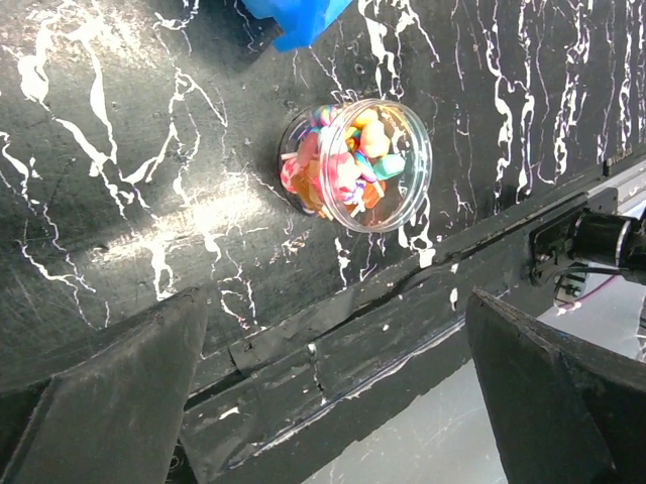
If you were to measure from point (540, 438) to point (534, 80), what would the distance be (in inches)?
17.18

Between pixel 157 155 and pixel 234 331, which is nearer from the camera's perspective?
pixel 157 155

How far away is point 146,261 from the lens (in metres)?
0.263

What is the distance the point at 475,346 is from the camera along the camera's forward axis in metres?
0.137

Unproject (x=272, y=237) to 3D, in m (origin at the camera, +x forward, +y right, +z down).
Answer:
(0.306, -0.035, -0.003)

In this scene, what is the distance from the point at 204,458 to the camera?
31.3 centimetres

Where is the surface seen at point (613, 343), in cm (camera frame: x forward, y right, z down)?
(69.0, 47.8, 16.7)

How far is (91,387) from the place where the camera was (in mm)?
83

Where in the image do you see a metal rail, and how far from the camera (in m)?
[628, 166], 0.604 m

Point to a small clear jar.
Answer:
[355,166]

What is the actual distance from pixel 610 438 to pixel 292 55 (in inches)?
10.86

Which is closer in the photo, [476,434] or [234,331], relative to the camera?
[234,331]

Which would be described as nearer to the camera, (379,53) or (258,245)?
(258,245)

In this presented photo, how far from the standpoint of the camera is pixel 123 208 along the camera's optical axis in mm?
250

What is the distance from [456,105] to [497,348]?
12.26 inches

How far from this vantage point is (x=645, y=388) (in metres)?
0.063

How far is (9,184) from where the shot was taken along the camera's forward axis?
0.719 feet

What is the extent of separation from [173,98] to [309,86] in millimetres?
92

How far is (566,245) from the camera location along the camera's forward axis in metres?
0.516
